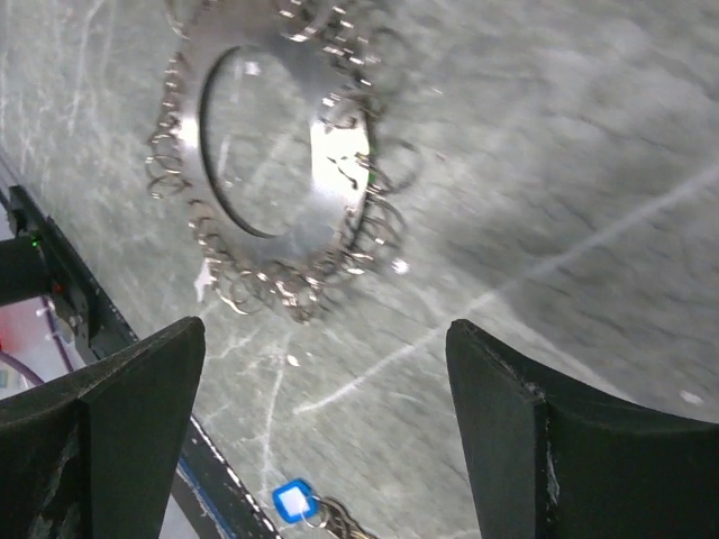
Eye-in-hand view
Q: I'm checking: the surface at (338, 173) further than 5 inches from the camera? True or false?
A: True.
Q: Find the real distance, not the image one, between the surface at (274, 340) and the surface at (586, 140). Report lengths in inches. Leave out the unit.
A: 7.1
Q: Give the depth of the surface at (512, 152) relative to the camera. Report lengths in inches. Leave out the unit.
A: 5.8
